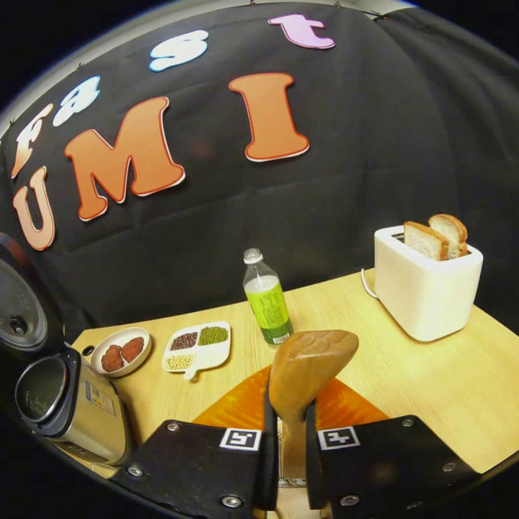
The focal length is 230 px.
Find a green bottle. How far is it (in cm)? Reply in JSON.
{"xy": [267, 300], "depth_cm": 36.5}
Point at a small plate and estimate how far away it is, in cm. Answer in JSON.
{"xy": [120, 352], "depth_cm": 44.7}
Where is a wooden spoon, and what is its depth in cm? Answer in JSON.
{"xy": [307, 367], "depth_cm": 8.3}
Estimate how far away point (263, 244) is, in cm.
59.5
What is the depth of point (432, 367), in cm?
26.6
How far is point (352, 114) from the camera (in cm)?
47.1
